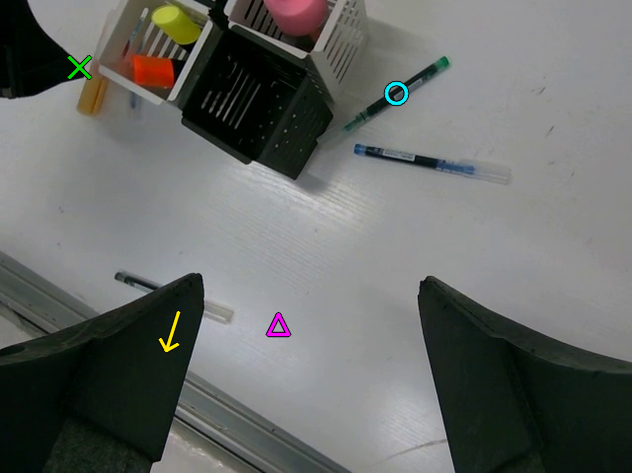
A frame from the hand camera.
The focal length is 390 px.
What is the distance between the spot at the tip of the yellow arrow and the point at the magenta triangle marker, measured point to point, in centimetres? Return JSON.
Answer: {"answer_cm": 28.3}
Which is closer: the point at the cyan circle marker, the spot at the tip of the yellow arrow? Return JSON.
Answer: {"answer": "spot at the tip of the yellow arrow"}
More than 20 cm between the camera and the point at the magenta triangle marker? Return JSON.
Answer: {"answer": true}
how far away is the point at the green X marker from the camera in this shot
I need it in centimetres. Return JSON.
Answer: {"answer_cm": 38.6}
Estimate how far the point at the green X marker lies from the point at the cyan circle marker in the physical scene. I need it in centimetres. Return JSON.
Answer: {"answer_cm": 31.7}
